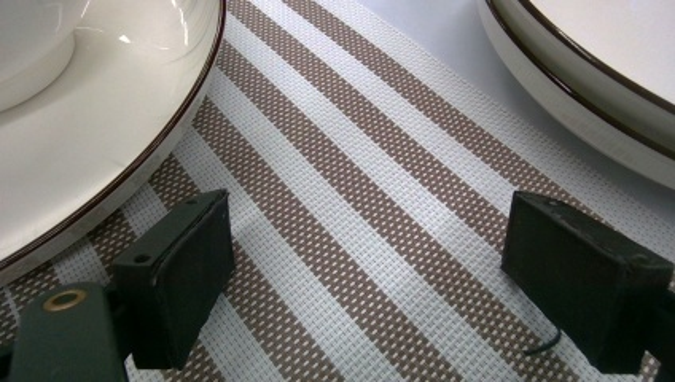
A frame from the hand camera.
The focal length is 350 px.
Please report the distance between the lens and the point at (457, 132). (Unit: m) Return JSON.
=> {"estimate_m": 0.123}
Which is more close to camera, the point at (557, 319) or the point at (129, 59)? Return JSON.
=> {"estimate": "point at (557, 319)"}
Can you tell how much farther the camera is from the point at (534, 172) than from the point at (7, 266) (m)? Return JSON.
=> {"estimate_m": 0.047}
I'd like to know the distance between the point at (288, 194) and the point at (398, 298). (Unit: m) Return JSON.
=> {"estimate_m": 0.046}
How far does the point at (288, 194) lie from the point of view of this shot (m)? Return JSON.
=> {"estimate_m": 0.111}
Please tell me the depth of the point at (398, 298) as seen from the camera. (Unit: m) Return JSON.
=> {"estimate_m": 0.096}
How far is the point at (457, 132) from the point at (7, 266) (m)? Return JSON.
=> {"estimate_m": 0.127}
